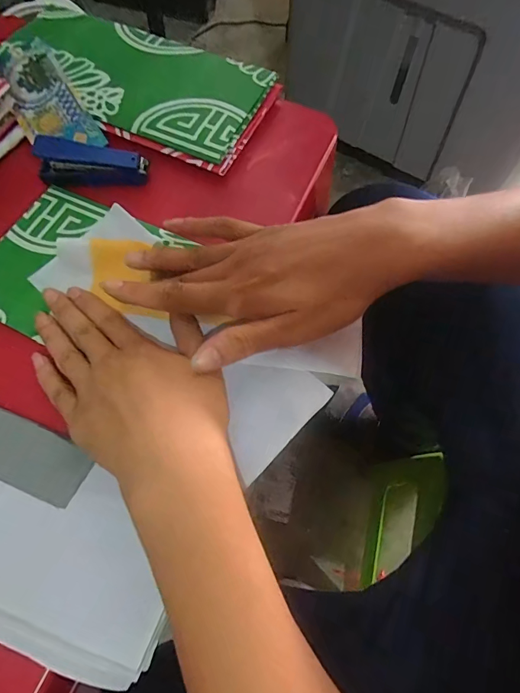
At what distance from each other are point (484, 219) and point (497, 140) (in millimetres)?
934

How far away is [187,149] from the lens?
363mm

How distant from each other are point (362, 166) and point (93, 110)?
33.55 inches

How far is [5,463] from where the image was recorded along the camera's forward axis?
260 mm

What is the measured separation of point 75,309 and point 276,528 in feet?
1.829

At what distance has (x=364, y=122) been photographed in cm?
100.6

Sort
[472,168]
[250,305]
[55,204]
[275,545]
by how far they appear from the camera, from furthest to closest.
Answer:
[472,168] > [275,545] > [55,204] > [250,305]

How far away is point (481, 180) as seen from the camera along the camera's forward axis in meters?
1.119

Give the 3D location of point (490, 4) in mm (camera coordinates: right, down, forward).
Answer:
(360, -535, 636)

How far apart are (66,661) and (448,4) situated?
94.1 centimetres

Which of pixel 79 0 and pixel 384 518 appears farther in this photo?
pixel 79 0

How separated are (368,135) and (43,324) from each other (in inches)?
39.31

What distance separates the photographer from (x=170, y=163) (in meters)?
0.377

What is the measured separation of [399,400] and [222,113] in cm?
52.3

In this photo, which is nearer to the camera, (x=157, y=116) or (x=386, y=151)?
(x=157, y=116)

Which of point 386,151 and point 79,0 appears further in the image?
point 79,0

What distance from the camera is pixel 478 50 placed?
2.435 ft

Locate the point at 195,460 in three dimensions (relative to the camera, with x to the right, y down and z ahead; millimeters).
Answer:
(-34, 59, 213)

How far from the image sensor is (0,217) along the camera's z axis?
1.238 feet

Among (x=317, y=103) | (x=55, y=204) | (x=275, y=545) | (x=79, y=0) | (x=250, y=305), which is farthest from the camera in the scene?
(x=79, y=0)

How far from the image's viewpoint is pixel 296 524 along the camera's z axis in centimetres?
71.7

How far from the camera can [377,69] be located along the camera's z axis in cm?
84.9

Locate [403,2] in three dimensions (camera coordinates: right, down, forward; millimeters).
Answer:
(245, -586, 690)
